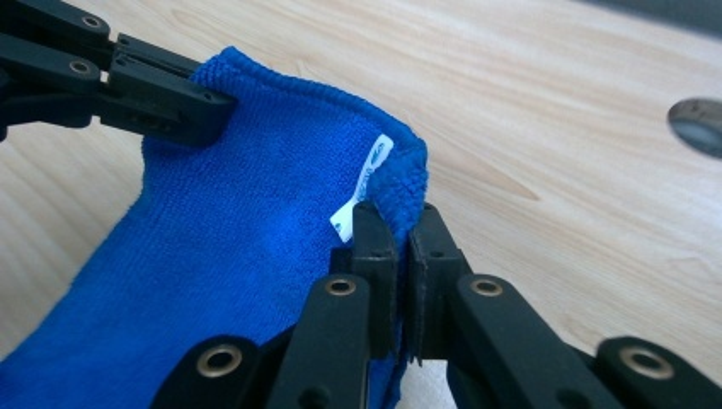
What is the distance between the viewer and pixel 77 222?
0.678 ft

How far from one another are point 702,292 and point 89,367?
0.825 ft

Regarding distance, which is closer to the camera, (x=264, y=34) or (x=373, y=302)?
(x=373, y=302)

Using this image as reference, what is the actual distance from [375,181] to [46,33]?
0.370 ft

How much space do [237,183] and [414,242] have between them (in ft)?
0.274

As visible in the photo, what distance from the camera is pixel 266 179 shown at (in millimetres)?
133

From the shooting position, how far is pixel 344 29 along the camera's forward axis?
28.5 cm

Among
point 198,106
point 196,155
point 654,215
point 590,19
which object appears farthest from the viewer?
point 590,19

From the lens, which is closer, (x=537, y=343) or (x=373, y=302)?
(x=537, y=343)

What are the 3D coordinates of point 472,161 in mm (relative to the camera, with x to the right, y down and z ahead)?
(64, -25, 212)

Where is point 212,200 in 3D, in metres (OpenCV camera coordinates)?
(-0.059, -0.002, 0.147)

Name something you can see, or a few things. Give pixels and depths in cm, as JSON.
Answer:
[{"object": "cloth", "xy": [237, 247], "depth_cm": 15.0}]

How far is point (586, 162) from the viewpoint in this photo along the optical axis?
0.677 feet

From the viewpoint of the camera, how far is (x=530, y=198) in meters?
0.196

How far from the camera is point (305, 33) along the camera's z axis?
0.941 feet

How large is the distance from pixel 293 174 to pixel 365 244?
0.182 feet

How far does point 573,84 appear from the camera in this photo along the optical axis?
0.239 metres

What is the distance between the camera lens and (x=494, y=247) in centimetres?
18.3
